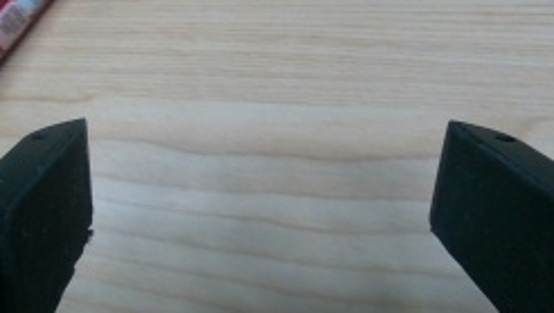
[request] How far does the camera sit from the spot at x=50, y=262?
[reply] 77 mm
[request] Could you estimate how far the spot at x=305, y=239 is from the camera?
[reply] 130 mm
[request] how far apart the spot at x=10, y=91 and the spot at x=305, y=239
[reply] 112 mm
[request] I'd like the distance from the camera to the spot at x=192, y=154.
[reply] 144 mm
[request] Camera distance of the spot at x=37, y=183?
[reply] 72 mm
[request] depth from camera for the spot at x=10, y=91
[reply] 159 mm
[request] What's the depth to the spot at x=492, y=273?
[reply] 87 mm
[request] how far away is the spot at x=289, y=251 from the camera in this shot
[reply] 129 mm
